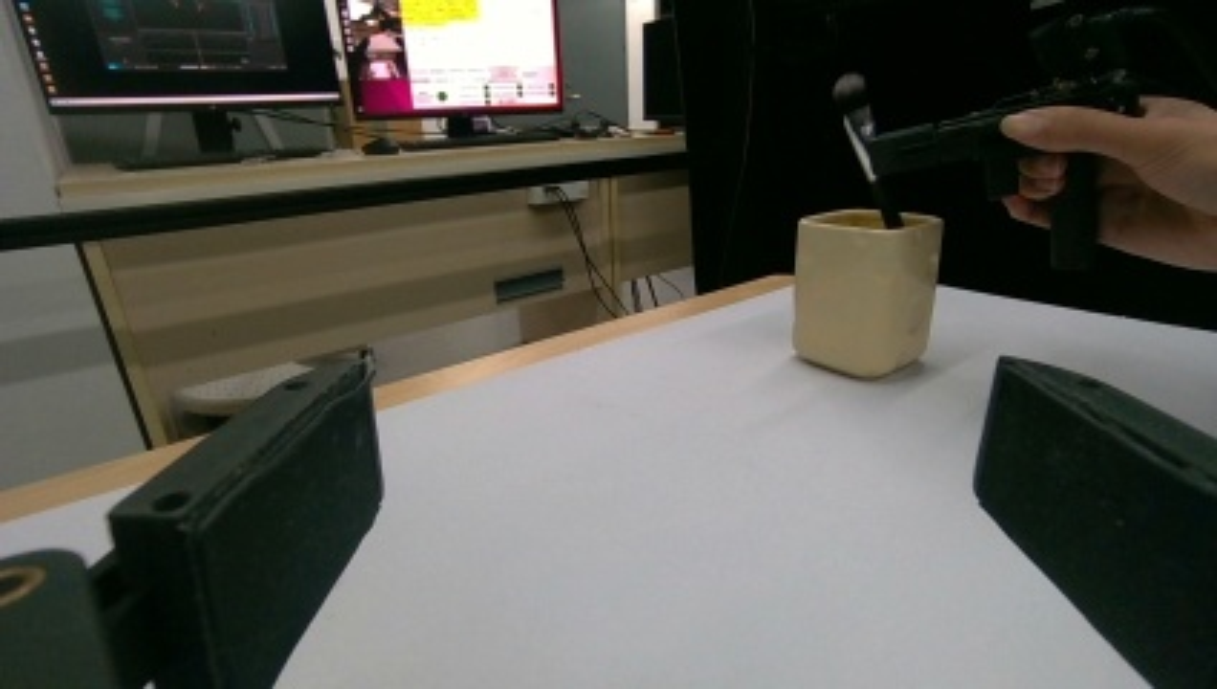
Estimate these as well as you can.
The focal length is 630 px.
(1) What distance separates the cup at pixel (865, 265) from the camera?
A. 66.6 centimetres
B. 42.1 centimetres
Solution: B.
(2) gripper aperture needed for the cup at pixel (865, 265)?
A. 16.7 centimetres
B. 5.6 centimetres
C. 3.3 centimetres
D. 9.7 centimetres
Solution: D.
